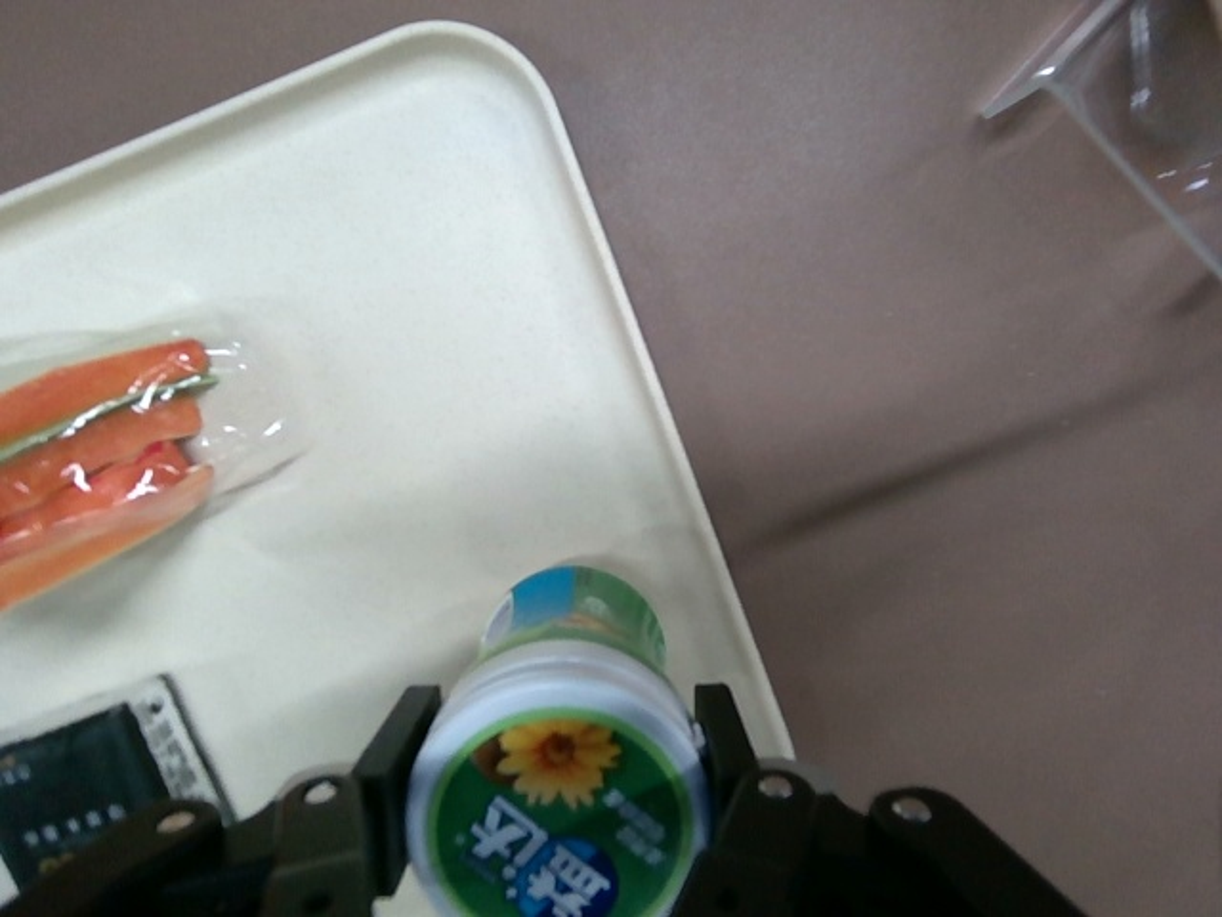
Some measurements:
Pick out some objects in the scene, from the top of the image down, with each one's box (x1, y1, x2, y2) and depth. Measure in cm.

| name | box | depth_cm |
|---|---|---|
| clear plastic container | [983, 0, 1222, 277] | 20.7 |
| white tray | [0, 23, 790, 814] | 21.5 |

